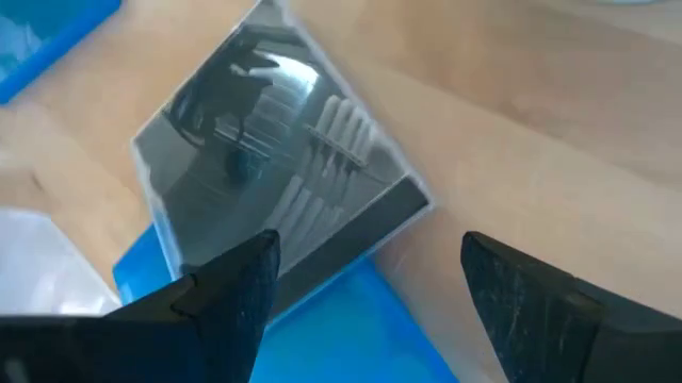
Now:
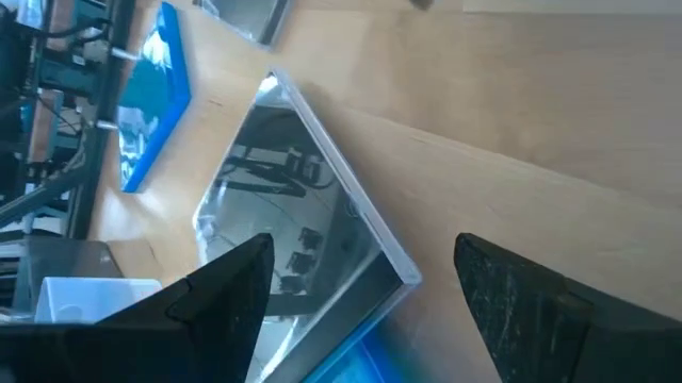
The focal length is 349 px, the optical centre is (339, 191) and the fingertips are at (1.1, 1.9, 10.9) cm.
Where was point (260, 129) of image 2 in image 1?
[243, 53]
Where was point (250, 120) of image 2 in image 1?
[233, 43]
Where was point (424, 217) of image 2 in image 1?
[422, 160]
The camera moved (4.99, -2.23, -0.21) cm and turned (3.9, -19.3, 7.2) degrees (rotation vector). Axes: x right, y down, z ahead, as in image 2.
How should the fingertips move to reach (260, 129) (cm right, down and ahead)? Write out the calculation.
Same point in image 1: (243, 53)
Lens distortion: small
Without the rotation = (243, 53) rotated by (-3.9, 19.3, -7.2) degrees = (349, 90)
Parallax in x = 349 - 260 = 89 px
Pixels from centre = 349 - 339 = 10 px
Depth = (focal length * move right - pixels from centre * move ahead) / parallax = (349 * 4.99 - 10 * (-0.21)) / 89 = (1741.51 - (-2.1)) / 89 = 1743.61 / 89 = 19.6 cm
Right of the camera = (x - centre x) * depth / focal length = (260 - 339) * 19.6 / 349 = -4.4 cm
Down from the camera = (y - centre y) * depth / focal length = (129 - 191) * 19.6 / 349 = -3.5 cm
Offset = (right, down, depth) - fingertips = (-4.4, -3.5, 19.6) - (1.1, 1.9, 10.9) = (-5.5, -5.4, 8.7) cm
Between the fingers? no
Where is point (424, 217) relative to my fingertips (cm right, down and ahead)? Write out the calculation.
Same point in image 1: (422, 160)
Lens distortion: small
Without the rotation = (422, 160) rotated by (-3.9, 19.3, -7.2) degrees = (558, 161)
Parallax in x = 558 - 424 = 134 px
Pixels from centre = 558 - 339 = 219 px
Depth = (focal length * move right - pixels from centre * move ahead) / parallax = (349 * 4.99 - 219 * (-0.21)) / 134 = (1741.51 - (-45.99)) / 134 = 1787.5 / 134 = 13.3 cm
Right of the camera = (x - centre x) * depth / focal length = (424 - 339) * 13.3 / 349 = 3.2 cm
Down from the camera = (y - centre y) * depth / focal length = (217 - 191) * 13.3 / 349 = 1.0 cm
Offset = (right, down, depth) - fingertips = (3.2, 1.0, 13.3) - (1.1, 1.9, 10.9) = (2.1, -0.9, 2.4) cm
Between the fingers? no
